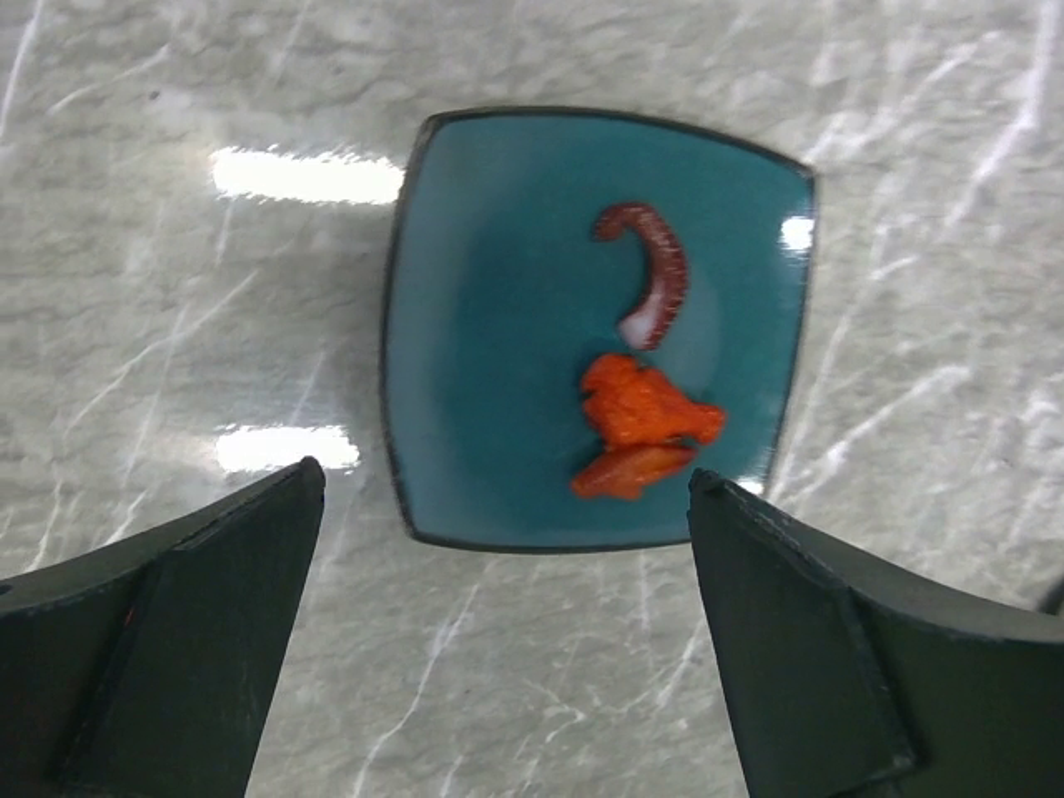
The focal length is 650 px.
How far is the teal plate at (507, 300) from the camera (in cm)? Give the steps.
Real span ≈ 18.5 cm
Edge pixels: (578, 548), (611, 112)
Apparent span = √((611 - 578)² + (548 - 112)²) = 437 px
Depth = focal length × real span / apparent span = 650 × 18.5 / 437 = 27.5 cm
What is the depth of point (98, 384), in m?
0.25
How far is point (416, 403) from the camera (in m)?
0.26
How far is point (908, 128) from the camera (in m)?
0.31
